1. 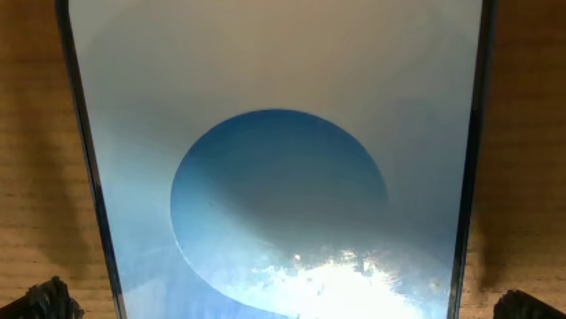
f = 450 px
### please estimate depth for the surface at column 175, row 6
7.6 centimeters

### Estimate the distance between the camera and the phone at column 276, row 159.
8.6 centimeters

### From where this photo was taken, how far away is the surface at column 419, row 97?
8.1 centimeters

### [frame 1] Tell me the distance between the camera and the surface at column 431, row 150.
8.5 centimeters

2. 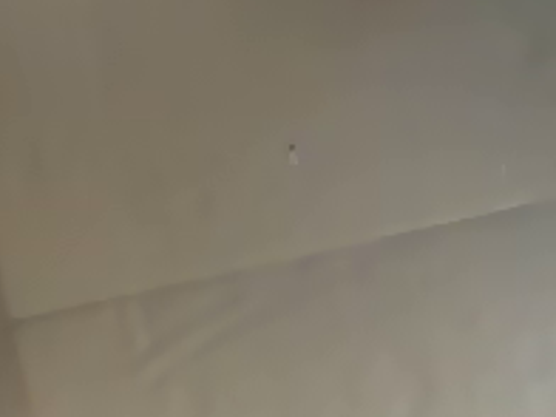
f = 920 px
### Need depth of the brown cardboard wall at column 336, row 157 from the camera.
102.4 centimeters

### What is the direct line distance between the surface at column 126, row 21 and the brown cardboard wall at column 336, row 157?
27.3 centimeters

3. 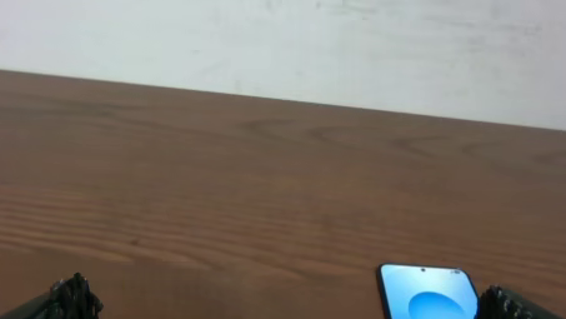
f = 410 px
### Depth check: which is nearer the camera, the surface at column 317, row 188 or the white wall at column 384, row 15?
The surface at column 317, row 188

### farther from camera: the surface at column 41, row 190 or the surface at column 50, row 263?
The surface at column 41, row 190

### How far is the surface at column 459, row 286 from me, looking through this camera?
31.5 centimeters

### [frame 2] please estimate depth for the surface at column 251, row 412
104.4 centimeters

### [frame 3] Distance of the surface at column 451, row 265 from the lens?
34.6 centimeters

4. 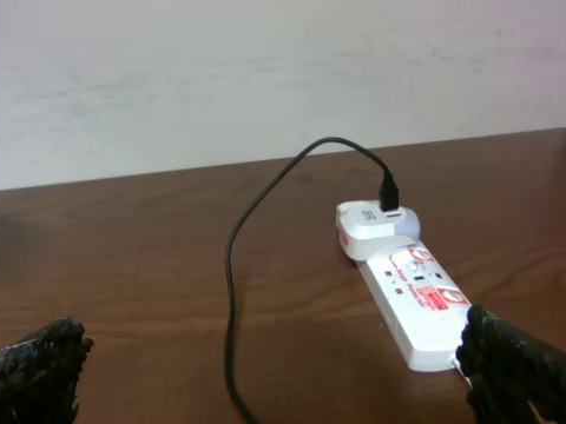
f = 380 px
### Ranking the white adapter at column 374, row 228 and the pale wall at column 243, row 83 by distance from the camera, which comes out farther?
The pale wall

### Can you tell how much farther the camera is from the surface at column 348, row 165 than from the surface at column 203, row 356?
28.6 centimeters

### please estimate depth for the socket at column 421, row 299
29.9 centimeters

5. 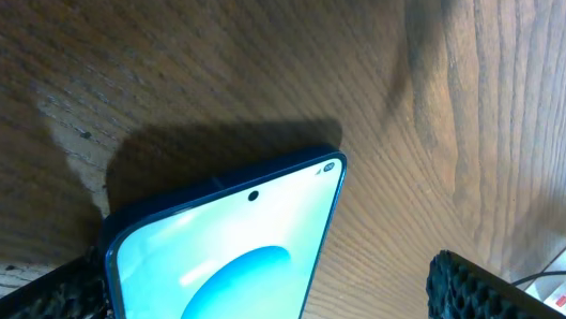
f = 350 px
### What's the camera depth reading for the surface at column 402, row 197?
17.0 centimeters

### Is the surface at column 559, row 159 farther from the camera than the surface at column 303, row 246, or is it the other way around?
The surface at column 559, row 159

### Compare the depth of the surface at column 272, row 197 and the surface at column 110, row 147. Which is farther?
The surface at column 272, row 197

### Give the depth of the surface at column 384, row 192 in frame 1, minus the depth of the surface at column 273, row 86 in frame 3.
-51.5 centimeters

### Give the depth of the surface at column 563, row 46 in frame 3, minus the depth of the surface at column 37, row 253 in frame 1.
46.7 centimeters

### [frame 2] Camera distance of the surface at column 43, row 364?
104.2 centimeters

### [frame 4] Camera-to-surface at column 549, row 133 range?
64.2 centimeters

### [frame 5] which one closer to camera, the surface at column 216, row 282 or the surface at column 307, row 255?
The surface at column 216, row 282

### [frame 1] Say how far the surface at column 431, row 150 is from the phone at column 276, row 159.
3.0 centimeters

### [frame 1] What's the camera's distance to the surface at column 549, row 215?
9.6 centimeters

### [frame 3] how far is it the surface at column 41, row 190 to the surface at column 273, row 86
33.8 centimeters

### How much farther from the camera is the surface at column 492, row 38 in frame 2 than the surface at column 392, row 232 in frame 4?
67.0 centimeters

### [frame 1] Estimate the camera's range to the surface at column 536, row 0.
8.1 centimeters

